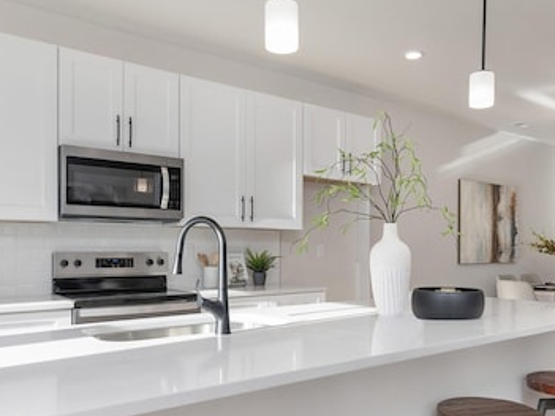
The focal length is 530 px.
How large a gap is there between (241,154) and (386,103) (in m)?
1.95

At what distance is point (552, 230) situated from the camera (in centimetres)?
689

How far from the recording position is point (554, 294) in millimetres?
5084

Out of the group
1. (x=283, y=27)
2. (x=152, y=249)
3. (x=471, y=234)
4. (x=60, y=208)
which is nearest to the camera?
(x=283, y=27)

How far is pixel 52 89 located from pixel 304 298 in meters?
2.04

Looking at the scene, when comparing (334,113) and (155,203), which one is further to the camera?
(334,113)

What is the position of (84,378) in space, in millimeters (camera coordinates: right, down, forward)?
(-380, 342, 1070)

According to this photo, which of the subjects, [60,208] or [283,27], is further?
[60,208]

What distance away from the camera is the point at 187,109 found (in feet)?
11.6

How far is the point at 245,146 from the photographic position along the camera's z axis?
149 inches

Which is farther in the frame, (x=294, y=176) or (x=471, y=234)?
(x=471, y=234)

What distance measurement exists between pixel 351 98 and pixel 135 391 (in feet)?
13.8

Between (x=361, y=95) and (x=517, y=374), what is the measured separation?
3206 mm

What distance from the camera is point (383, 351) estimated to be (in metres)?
1.29

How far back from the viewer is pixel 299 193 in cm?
403

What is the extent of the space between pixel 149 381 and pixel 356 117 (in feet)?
11.9

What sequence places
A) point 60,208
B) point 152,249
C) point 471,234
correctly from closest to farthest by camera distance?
point 60,208 → point 152,249 → point 471,234

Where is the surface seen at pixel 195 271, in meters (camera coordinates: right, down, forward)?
(-0.58, 0.46, 3.86)

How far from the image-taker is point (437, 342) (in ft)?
4.60

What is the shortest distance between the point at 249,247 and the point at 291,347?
9.01ft

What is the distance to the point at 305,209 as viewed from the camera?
450 cm

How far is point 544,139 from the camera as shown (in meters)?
6.68

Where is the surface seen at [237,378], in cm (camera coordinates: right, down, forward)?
(-8, 34, 104)
